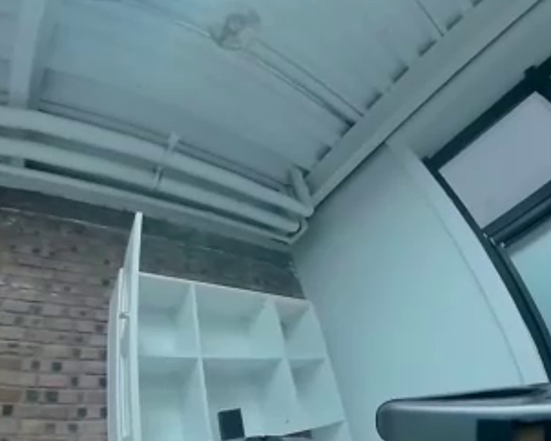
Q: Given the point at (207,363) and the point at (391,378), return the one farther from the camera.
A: Probably the point at (391,378).
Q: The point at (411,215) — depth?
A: It's 4.9 feet away.
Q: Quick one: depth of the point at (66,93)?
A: Roughly 4.2 feet from the viewpoint.
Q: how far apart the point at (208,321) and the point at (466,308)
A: Roughly 4.0 feet in a straight line.
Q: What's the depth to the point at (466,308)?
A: 3.6 feet.
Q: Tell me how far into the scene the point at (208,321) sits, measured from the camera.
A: Roughly 4.1 feet.
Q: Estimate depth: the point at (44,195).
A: Roughly 4.1 feet from the viewpoint.
